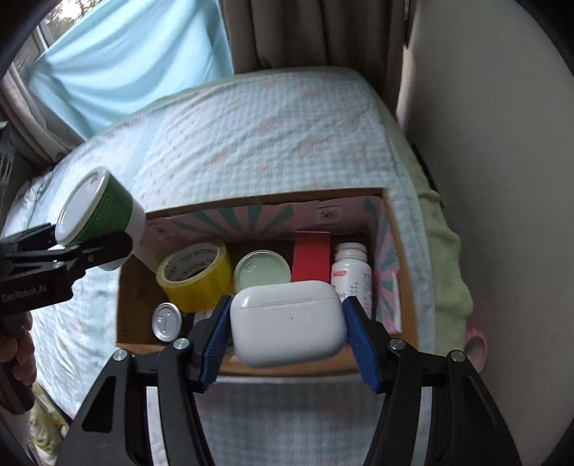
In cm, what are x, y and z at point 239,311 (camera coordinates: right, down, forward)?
(-2.3, 3.3, 10.2)

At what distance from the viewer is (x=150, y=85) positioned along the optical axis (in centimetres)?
66.4

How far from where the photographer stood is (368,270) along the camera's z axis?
0.231 metres

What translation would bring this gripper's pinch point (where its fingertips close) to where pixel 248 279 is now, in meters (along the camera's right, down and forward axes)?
(-0.045, 0.005, 0.119)

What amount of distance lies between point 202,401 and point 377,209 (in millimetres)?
329

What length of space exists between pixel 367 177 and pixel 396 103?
53.2 cm

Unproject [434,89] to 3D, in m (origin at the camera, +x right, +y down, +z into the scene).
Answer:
(0.389, -0.407, 0.368)

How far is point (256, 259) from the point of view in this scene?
25.6cm

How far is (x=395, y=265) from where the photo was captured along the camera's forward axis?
0.181m

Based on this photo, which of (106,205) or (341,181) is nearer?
(106,205)

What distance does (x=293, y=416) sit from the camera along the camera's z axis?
0.208 meters

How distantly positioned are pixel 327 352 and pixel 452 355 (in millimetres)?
59

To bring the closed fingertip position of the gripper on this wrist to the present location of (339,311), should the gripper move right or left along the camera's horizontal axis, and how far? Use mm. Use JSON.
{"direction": "right", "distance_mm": 26}

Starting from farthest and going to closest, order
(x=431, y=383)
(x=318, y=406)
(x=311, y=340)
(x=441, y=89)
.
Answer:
1. (x=441, y=89)
2. (x=318, y=406)
3. (x=311, y=340)
4. (x=431, y=383)

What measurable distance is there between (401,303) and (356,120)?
370 millimetres

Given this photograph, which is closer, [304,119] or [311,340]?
[311,340]

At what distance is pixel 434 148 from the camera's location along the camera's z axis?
1.530 ft

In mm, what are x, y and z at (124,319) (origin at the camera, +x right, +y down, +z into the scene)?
(-197, 92, 201)

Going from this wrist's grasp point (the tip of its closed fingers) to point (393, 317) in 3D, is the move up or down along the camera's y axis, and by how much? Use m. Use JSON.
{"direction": "down", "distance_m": 0.033}

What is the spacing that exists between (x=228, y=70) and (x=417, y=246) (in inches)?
37.22

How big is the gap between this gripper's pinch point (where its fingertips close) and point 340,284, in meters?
0.112

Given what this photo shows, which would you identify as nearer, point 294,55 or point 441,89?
point 441,89

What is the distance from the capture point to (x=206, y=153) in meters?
0.396

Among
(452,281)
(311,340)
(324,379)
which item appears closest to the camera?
(311,340)

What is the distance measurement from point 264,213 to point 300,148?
193 mm

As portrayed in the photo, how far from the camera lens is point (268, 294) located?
4.24 inches

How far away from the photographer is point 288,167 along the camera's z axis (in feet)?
1.151
